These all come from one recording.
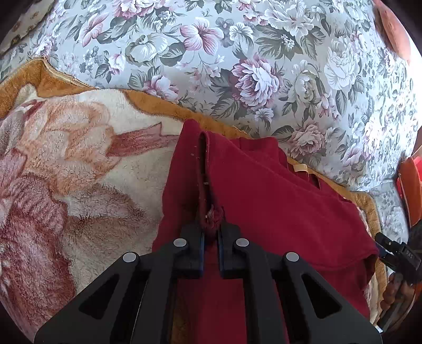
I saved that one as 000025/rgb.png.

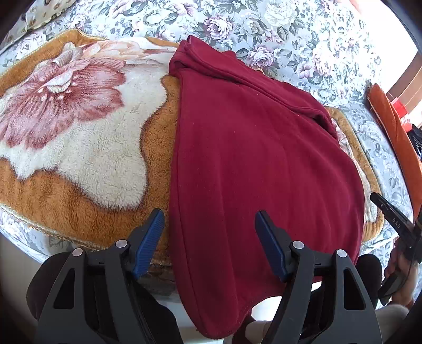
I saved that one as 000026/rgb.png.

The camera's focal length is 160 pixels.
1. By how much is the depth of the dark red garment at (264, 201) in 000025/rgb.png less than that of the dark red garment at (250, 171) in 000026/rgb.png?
2.7 cm
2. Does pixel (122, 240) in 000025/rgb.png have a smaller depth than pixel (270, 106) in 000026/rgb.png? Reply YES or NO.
YES
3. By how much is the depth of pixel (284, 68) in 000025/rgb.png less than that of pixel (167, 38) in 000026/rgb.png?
12.3 cm
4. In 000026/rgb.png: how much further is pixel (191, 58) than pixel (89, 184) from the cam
10.7 cm
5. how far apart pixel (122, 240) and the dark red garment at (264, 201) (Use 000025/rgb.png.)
12.6 cm
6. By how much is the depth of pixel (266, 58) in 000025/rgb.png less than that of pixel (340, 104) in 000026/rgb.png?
25.0 cm
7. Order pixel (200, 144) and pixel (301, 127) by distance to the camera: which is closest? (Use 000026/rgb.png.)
pixel (200, 144)
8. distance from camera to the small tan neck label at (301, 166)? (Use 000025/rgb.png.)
25.9 cm
